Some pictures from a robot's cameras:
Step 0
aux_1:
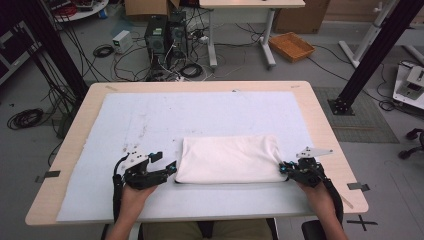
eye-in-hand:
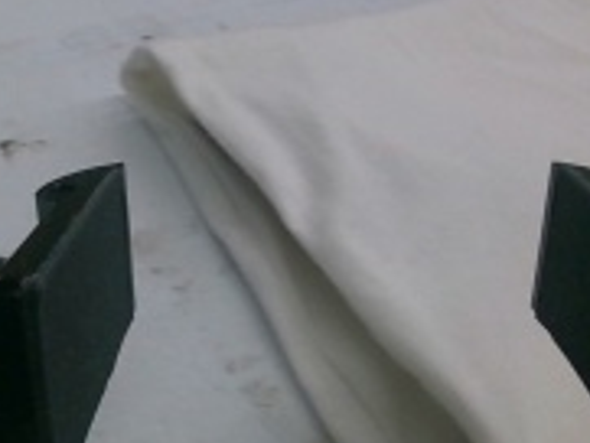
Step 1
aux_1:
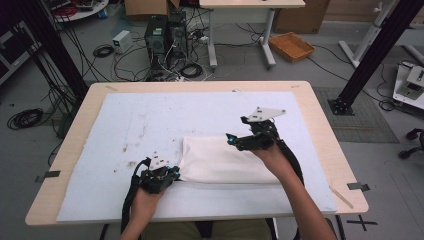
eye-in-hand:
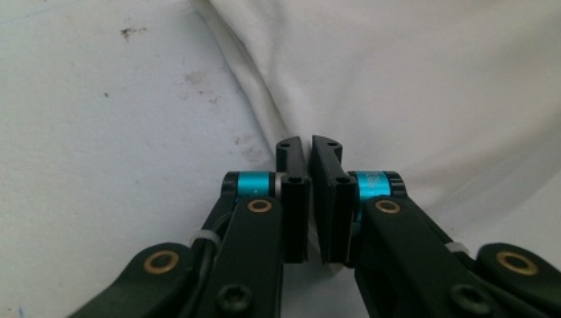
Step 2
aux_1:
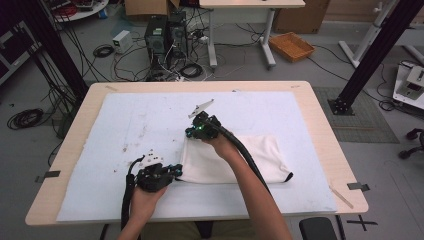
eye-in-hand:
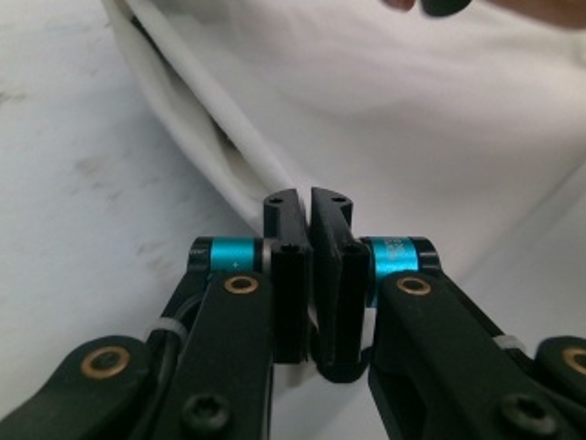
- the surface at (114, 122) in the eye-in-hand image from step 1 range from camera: 12.3 centimeters
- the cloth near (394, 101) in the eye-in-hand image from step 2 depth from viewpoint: 22.9 centimeters
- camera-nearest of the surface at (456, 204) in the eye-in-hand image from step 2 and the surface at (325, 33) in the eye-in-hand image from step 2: the surface at (456, 204) in the eye-in-hand image from step 2
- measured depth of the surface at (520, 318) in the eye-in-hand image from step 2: 16.1 centimeters
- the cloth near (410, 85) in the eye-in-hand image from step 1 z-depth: 14.2 centimeters
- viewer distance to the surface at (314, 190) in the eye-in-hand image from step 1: 9.4 centimeters
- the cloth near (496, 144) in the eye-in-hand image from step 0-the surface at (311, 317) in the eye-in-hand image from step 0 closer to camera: the surface at (311, 317) in the eye-in-hand image from step 0
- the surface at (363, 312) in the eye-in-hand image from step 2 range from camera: 8.1 centimeters
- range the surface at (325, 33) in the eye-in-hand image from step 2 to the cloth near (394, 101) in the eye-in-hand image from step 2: 6.4 centimeters
